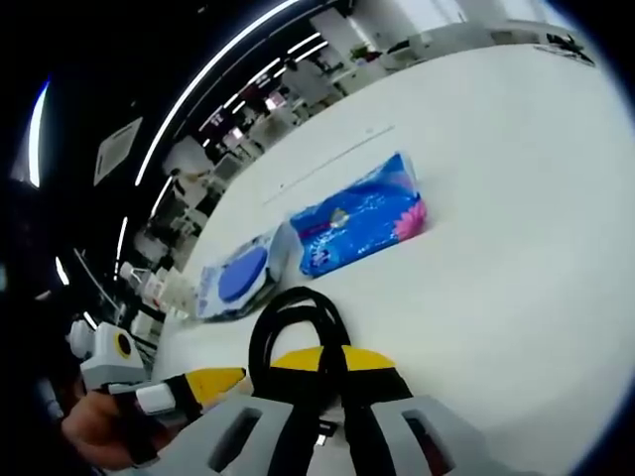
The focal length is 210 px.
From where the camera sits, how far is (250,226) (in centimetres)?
38.8

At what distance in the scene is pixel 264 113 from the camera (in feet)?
6.676

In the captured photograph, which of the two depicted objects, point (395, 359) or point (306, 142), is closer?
point (395, 359)

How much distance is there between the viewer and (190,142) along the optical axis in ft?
11.449

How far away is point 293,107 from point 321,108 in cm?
52.5

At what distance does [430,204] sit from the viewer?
161 mm

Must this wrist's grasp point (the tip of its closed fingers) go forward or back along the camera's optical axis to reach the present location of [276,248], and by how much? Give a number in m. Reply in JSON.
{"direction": "forward", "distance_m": 0.095}

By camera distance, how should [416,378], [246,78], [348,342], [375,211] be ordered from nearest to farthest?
[416,378]
[348,342]
[375,211]
[246,78]

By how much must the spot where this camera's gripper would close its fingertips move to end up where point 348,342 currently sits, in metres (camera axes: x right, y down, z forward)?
(0.003, 0.008, 0.003)

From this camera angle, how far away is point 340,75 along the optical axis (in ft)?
7.155

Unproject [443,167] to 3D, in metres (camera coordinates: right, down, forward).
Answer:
(0.116, -0.080, 0.176)

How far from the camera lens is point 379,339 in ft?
0.408

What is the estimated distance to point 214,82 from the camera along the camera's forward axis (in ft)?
9.614

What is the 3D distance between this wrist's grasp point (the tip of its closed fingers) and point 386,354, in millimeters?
31

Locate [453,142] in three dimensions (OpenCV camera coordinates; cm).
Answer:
(14.4, -12.0, 18.5)

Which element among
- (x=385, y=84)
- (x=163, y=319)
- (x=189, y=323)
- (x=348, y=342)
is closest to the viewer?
(x=348, y=342)

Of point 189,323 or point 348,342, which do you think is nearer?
point 348,342

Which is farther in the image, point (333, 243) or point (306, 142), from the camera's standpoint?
point (306, 142)

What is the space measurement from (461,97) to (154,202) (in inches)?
218.03

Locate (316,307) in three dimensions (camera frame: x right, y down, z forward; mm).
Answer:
(-8, 47, 160)

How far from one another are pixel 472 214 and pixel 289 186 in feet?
1.069

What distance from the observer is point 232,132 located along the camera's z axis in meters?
2.806

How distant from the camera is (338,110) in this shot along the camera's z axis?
0.599m

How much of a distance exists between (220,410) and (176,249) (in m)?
5.009

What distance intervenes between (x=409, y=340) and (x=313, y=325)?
8.0 cm

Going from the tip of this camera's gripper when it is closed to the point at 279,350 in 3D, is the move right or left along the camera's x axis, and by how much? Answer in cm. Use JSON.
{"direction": "left", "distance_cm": 5.3}

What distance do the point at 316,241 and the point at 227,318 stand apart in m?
0.165
